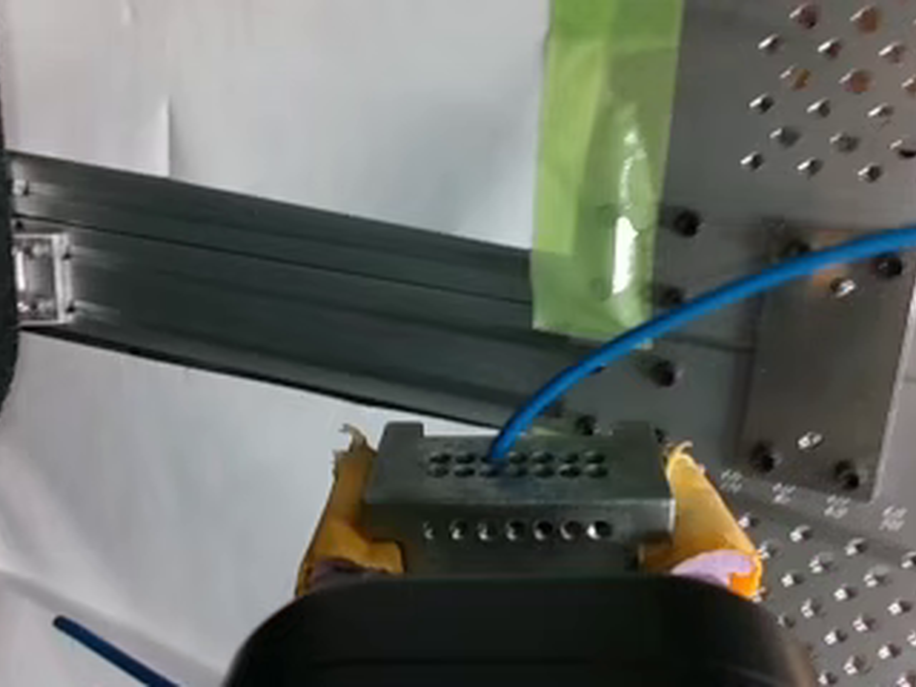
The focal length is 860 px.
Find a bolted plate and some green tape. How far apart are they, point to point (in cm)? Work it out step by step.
Bolted plate: pixel (837, 373), depth ≈ 31.6 cm
Green tape: pixel (599, 173), depth ≈ 33.2 cm
Gap across the image ≈ 11.5 cm
Depth gap = 33.2 - 31.6 = 1.6 cm
Distance = √(gap across the image² + depth gap²) = √(11.5² + 1.6²) = 11.6 cm
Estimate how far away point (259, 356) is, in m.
0.42
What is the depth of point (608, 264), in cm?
33.9
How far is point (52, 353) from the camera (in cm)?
47.7
